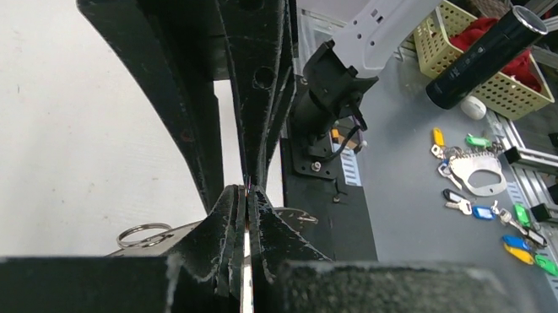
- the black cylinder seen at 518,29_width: 65 millimeters
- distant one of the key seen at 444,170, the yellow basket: the yellow basket
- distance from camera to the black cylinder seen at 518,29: 611 millimeters
